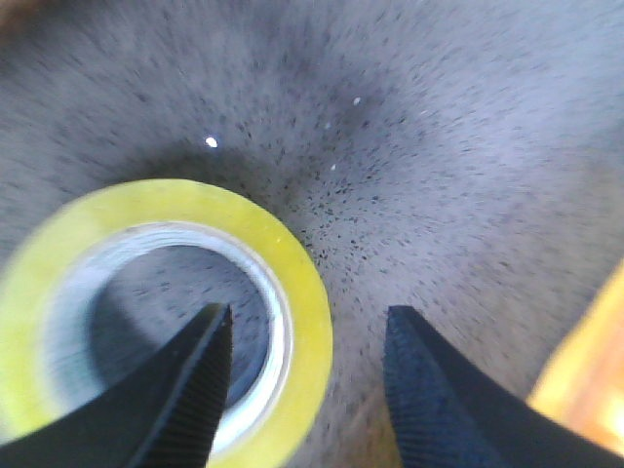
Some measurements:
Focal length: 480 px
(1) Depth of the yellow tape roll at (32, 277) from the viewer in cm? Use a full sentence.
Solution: The distance from the camera to the yellow tape roll at (32, 277) is 16.0 centimetres.
